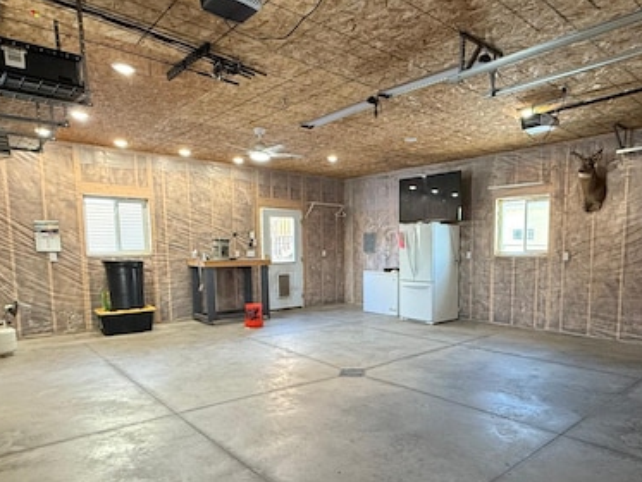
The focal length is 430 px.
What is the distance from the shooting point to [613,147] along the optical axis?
5790 millimetres

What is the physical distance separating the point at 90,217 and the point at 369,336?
4898 millimetres

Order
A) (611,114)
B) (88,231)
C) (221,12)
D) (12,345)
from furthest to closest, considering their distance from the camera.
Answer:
1. (88,231)
2. (12,345)
3. (611,114)
4. (221,12)

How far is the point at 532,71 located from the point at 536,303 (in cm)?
408

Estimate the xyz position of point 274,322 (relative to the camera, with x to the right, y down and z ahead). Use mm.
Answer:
(-783, 1570, 8039)

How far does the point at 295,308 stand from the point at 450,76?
6.74 m

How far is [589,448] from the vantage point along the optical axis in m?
2.53

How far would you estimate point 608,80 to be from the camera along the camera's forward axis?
4.03 meters

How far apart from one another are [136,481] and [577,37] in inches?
163

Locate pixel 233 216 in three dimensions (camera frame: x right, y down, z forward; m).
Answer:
(-1.62, -0.41, 8.98)

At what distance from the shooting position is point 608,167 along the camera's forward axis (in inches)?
229

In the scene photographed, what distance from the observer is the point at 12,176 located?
7.17 metres

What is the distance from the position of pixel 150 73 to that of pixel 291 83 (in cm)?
128

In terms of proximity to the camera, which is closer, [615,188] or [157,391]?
[157,391]

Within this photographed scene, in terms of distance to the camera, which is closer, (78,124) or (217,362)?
(217,362)

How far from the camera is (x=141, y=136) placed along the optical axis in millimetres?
7033

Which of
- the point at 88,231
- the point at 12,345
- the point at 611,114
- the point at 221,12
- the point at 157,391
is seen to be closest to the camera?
the point at 221,12

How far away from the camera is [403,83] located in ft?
14.2

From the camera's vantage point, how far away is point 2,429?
3.53 meters

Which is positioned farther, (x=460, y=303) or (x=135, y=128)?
(x=460, y=303)

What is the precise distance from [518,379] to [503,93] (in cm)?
295

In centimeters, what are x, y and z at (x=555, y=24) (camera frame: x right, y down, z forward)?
(174, -157, 313)

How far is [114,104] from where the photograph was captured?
217 inches
